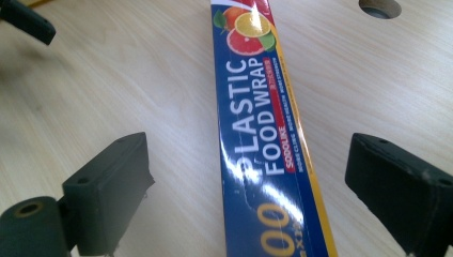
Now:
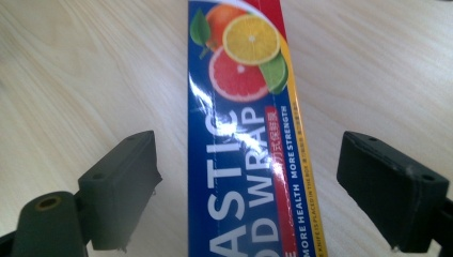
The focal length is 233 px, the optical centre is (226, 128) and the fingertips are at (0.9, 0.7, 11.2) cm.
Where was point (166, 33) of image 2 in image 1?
[188, 36]
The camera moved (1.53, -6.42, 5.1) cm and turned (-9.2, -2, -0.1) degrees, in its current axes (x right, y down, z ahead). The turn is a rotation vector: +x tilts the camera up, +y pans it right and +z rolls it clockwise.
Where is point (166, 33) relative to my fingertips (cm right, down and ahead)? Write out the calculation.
In image 1: (188, 36)
Lens distortion: small
With the camera's turn undone = (188, 36) rotated by (9.2, 2, 0.1) degrees = (194, -10)
Disparity in y = -10 - 33 = -43 px
Pixels from centre = -10 - 128 = -138 px
Depth = (focal length * move down - pixels from centre * move ahead) / disparity = (233 * (-6.42) - (-138) * 5.1) / (-43) = (-1495.86 - (-703.8)) / (-43) = -792.06 / (-43) = 18.4 cm
Right of the camera = (x - centre x) * depth / focal length = (166 - 226) * 18.4 / 233 = -4.7 cm
Down from the camera = (y - centre y) * depth / focal length = (33 - 128) * 18.4 / 233 = -7.5 cm
Offset = (right, down, depth) - fingertips = (-4.7, -7.5, 18.4) - (0.9, 0.7, 11.2) = (-5.6, -8.2, 7.2) cm
Would the fingertips close on that exact spot? no
